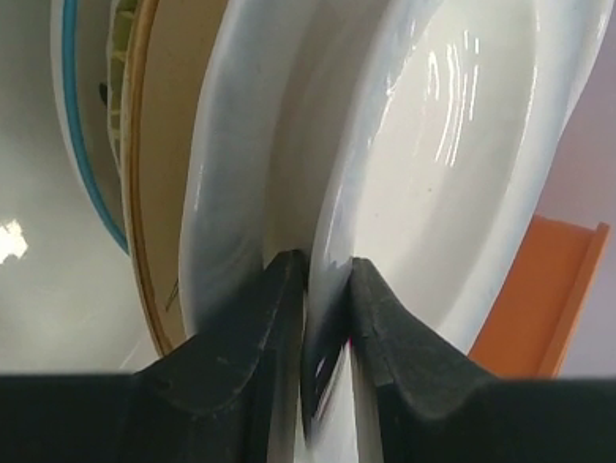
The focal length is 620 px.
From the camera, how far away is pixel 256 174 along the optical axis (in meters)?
0.119

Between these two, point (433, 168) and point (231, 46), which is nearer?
point (231, 46)

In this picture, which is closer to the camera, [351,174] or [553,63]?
[351,174]

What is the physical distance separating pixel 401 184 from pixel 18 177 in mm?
125

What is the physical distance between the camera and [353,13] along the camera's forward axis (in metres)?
0.128

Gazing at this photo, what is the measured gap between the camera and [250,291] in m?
0.114

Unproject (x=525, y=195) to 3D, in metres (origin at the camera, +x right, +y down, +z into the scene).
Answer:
(0.084, -0.014, 0.236)

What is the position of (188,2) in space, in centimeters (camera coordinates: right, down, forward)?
(-2.3, -4.4, 11.6)

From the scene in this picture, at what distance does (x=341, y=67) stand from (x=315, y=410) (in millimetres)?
72

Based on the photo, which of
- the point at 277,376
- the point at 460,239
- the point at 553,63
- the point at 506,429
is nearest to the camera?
the point at 506,429

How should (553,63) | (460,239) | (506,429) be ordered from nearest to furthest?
(506,429), (553,63), (460,239)

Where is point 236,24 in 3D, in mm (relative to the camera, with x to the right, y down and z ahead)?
(-12, -33, 98)

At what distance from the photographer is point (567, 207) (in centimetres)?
61.7

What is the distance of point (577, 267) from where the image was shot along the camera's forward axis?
47.8cm

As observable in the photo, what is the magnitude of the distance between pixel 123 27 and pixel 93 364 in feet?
0.590

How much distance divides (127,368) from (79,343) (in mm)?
34

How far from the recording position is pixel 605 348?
82.3 centimetres

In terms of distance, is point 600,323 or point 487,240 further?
point 600,323

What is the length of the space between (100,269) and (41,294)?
2.7cm

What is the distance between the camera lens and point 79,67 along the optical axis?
0.150 metres

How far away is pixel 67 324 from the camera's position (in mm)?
245

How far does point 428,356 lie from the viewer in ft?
0.276

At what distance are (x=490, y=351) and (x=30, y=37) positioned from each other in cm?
37.3
